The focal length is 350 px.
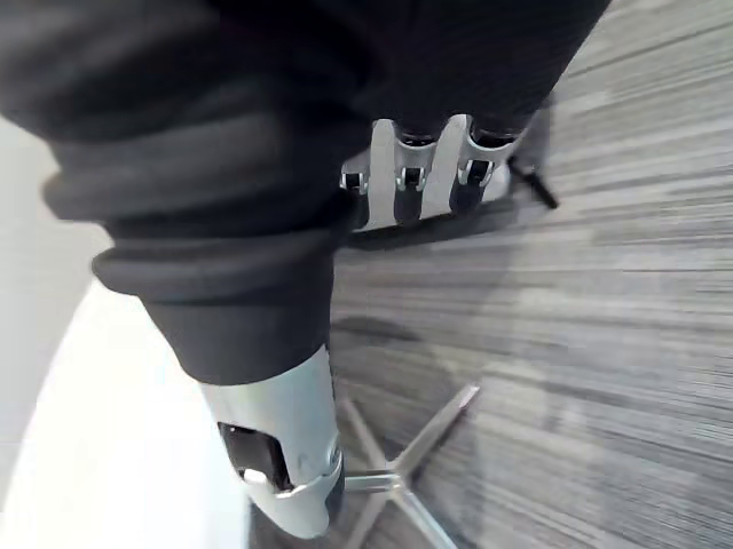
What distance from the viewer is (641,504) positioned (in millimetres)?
442

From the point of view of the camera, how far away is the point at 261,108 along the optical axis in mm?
49

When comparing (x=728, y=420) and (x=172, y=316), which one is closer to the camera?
(x=172, y=316)

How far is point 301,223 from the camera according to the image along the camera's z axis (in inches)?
2.57

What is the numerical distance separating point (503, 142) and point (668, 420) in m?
0.549

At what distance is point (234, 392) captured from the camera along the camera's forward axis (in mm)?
81

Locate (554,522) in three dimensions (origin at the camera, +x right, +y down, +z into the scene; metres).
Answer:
(0.285, 0.339, 0.497)

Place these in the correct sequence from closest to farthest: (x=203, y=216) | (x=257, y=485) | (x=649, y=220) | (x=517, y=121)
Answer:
(x=203, y=216)
(x=517, y=121)
(x=257, y=485)
(x=649, y=220)

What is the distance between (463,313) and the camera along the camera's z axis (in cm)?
70.9

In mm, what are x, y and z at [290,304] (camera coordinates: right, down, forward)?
(-14, 4, 73)

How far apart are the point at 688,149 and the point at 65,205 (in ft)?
2.504

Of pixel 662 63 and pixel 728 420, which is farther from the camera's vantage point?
pixel 662 63

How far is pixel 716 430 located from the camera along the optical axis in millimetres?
418

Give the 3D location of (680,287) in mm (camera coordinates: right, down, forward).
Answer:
(461, 1, 491)

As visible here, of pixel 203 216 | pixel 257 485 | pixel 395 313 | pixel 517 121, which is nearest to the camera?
pixel 203 216

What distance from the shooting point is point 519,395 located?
587 millimetres

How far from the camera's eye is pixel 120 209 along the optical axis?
0.182ft

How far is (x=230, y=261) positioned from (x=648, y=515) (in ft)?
2.025

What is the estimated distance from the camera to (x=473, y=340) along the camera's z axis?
2.221ft

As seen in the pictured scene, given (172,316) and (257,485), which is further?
(257,485)

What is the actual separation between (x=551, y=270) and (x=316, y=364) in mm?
640

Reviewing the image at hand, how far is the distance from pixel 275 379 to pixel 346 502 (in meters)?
0.778

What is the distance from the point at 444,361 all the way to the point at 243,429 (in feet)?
2.165
